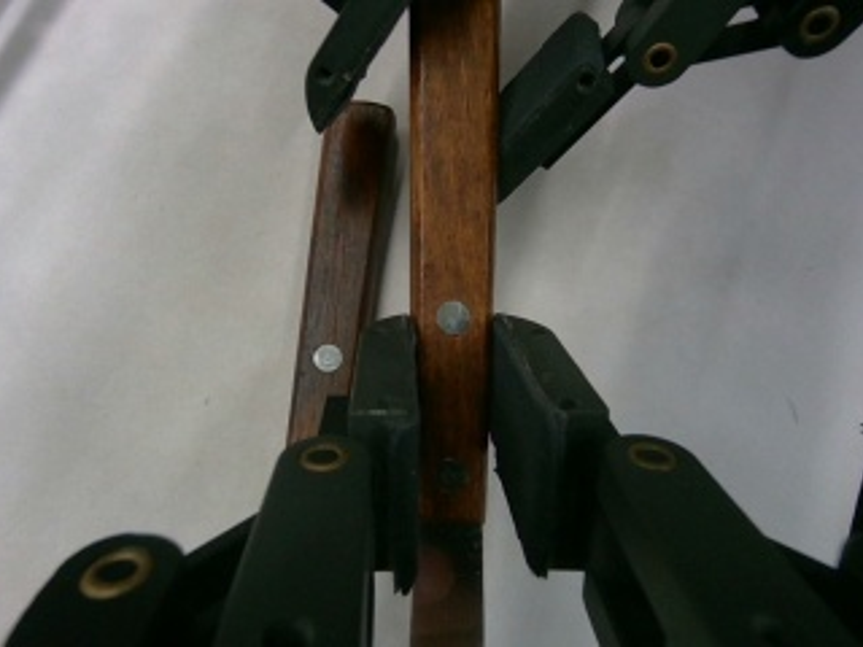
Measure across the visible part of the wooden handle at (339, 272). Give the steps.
Actual size ≈ 1.6 cm
Endpoints: (310, 269), (379, 278)
Size in the image = √((379 − 310)² + (278 − 269)²) = 70 px
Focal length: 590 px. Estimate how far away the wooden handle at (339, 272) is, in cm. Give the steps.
Depth = focal length × actual size ÷ size in the image = 590 × 1.6 ÷ 70 = 13.5 cm
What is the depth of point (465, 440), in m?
0.09
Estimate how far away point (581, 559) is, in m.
0.07
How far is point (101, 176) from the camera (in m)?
0.14
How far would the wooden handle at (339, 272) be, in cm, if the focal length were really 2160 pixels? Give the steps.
Depth = focal length × actual size ÷ size in the image = 2160 × 1.6 ÷ 70 = 49.4 cm
